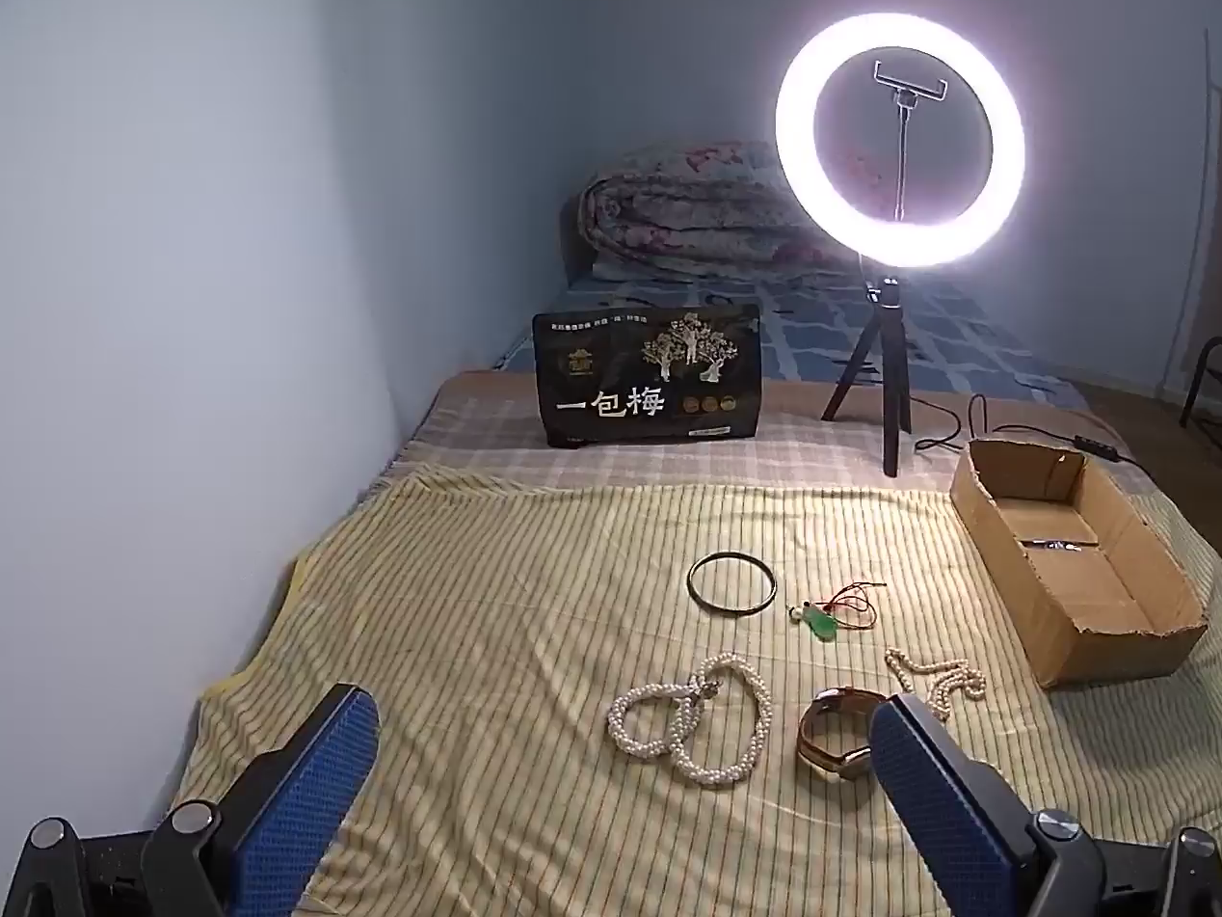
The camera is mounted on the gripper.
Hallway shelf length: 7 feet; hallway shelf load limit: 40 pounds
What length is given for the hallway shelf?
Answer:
7 feet
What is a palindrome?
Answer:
A palindrome is a word or phrase that reads the same forwards and backwards.
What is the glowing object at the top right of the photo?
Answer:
A ring light
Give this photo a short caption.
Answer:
Jewellery laid out on striped fabric
Planning a pinch grasp on the black printed bag @ (650, 380): how wide is it? Tell me briefly.
Answer:
About 14.4 centimeters.
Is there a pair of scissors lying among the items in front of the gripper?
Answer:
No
